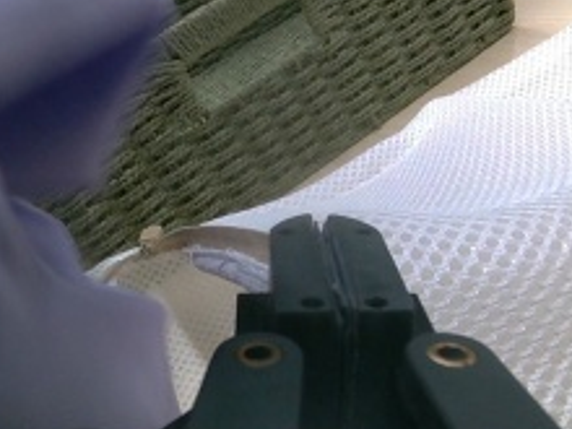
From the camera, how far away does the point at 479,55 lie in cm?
38.8

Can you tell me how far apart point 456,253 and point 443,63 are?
23.9 centimetres

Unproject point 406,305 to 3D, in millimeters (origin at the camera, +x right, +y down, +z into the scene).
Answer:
(18, 14, 84)

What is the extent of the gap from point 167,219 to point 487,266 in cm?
20.3

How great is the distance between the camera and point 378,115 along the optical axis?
1.202ft

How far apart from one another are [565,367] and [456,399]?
0.109 metres

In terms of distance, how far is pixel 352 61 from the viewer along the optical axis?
0.346 m

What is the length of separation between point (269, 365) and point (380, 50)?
12.33 inches

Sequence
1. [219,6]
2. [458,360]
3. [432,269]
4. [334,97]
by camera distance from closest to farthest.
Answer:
1. [458,360]
2. [432,269]
3. [219,6]
4. [334,97]

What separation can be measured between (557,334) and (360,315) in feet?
0.331

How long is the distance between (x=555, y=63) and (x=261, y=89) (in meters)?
0.172

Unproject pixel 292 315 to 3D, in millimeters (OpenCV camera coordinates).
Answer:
(1, 15, 82)

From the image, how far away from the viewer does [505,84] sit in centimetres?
34.3

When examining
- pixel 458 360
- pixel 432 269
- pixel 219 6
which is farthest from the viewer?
pixel 219 6

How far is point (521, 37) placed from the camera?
1.267 ft

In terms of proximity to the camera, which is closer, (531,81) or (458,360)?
(458,360)

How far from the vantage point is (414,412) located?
68 millimetres

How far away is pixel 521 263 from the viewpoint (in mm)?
165

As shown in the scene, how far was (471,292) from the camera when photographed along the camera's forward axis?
16.4 cm

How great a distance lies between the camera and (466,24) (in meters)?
0.375

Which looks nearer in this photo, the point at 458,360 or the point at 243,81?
the point at 458,360

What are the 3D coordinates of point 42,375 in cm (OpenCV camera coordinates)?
(-3.9, 2.6, 8.9)

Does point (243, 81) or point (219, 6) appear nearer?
point (219, 6)
